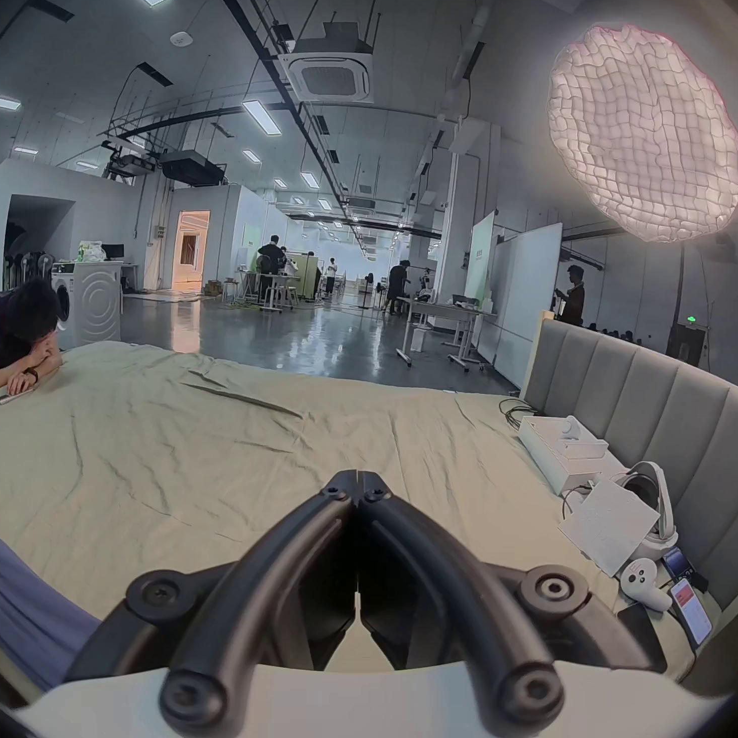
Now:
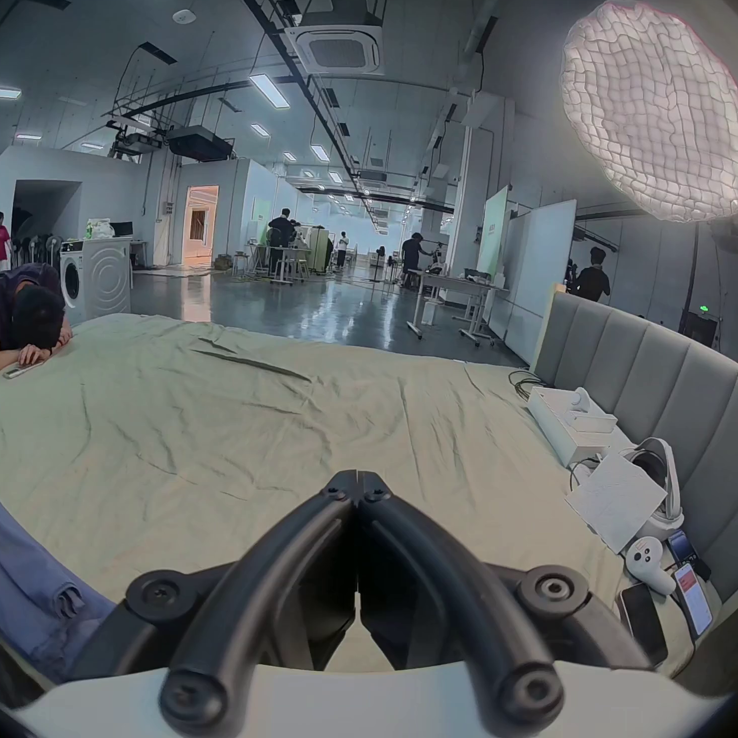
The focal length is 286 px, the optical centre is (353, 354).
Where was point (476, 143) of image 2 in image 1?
[462, 169]
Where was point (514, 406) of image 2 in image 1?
[505, 435]
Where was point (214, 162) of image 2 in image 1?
[206, 187]
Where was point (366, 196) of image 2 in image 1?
[355, 223]
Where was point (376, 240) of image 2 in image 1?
[364, 267]
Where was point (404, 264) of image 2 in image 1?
[392, 291]
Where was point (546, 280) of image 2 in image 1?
[534, 305]
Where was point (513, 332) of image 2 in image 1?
[503, 356]
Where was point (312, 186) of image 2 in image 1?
[301, 213]
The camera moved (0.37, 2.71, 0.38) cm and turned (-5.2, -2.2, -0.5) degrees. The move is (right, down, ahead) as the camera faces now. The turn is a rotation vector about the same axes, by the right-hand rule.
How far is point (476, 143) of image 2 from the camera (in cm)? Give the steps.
Same point in image 1: (462, 169)
Lens distortion: too large to triangulate
Estimated depth ≈ 471.1 cm
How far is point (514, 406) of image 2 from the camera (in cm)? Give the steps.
Same point in image 1: (505, 435)
Lens distortion: too large to triangulate
Estimated depth ≈ 74.8 cm
